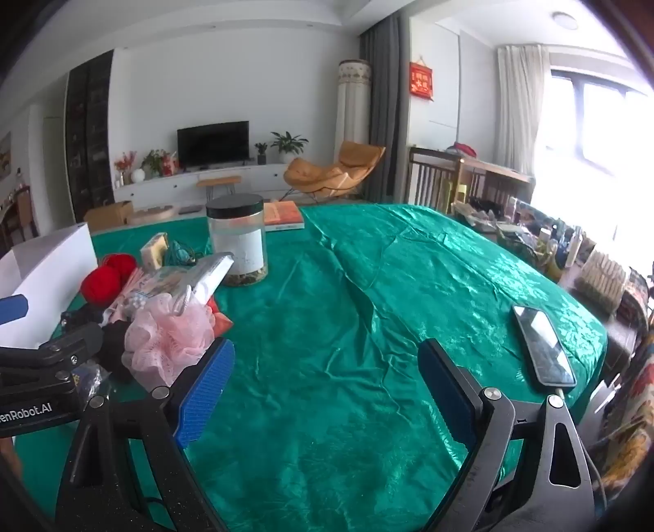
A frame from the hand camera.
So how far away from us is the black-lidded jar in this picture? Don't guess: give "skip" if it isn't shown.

Depth: 32.0 centimeters.

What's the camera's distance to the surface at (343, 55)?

Its depth is about 224.1 centimeters.

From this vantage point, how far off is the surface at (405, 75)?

About 182.7 centimeters.

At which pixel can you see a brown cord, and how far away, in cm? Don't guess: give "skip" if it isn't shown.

skip

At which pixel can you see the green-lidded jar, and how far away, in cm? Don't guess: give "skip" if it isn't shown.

skip

